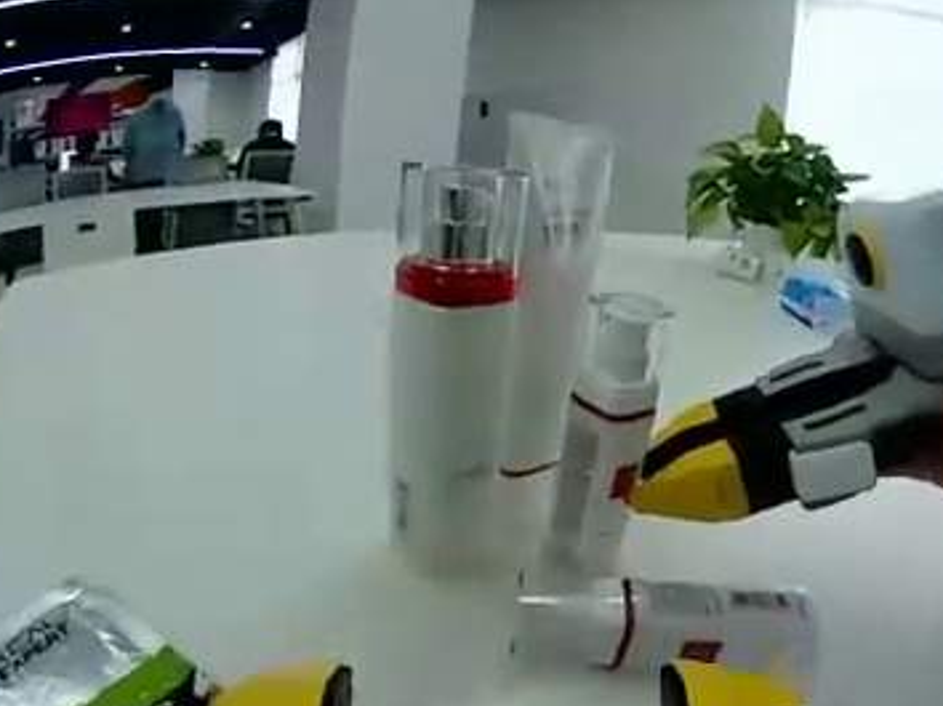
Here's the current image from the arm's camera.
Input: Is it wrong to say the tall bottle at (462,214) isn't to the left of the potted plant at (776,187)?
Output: Yes.
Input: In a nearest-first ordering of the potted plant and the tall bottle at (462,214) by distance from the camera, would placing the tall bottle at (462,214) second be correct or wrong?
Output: Wrong.
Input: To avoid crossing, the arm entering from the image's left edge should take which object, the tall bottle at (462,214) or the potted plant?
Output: The tall bottle.
